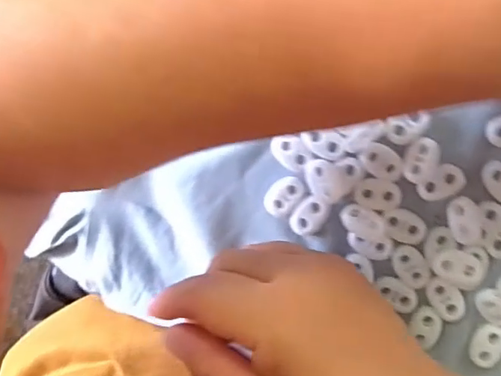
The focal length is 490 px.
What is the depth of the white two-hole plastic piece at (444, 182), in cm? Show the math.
Edges: (421, 198), (461, 170)
Actual size ~ 2.4 cm
Apparent size = sqrt((461 - 421)**2 + (198 - 170)**2) = 49 px
Distance from the camera = focal length * actual size / apparent size = 490 * 2.4 / 49 = 24.0 cm
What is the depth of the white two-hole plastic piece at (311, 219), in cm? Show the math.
Edges: (319, 200), (298, 235)
Actual size ~ 2.0 cm
Apparent size = sqrt((319 - 298)**2 + (235 - 200)**2) = 41 px
Distance from the camera = focal length * actual size / apparent size = 490 * 2.0 / 41 = 23.9 cm
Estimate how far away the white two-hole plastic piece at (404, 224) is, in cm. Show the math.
Edges: (387, 226), (426, 226)
Actual size ~ 1.9 cm
Apparent size = 426 - 387 = 39 px
Distance from the camera = focal length * actual size / apparent size = 490 * 1.9 / 39 = 23.9 cm
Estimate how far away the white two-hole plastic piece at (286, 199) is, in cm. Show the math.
Edges: (297, 179), (269, 214)
Actual size ~ 2.3 cm
Apparent size = sqrt((297 - 269)**2 + (214 - 179)**2) = 45 px
Distance from the camera = focal length * actual size / apparent size = 490 * 2.3 / 45 = 25.0 cm
